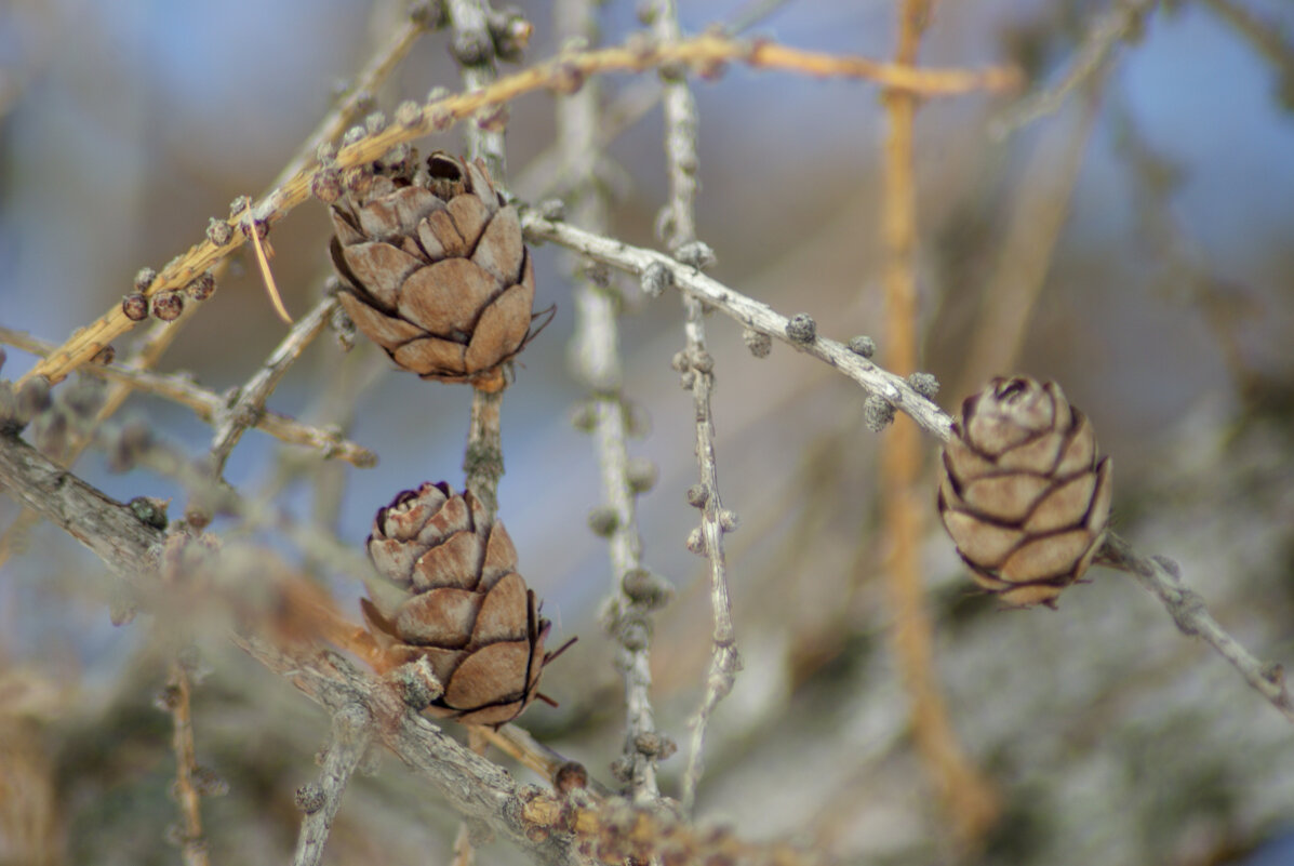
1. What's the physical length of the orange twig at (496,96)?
~10.6 cm
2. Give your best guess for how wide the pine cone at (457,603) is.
~1.6 cm
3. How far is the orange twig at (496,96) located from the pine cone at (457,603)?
~5.2 cm
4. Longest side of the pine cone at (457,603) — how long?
~2.6 cm
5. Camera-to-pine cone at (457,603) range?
~13.3 cm
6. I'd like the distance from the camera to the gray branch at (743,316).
~14.4 cm
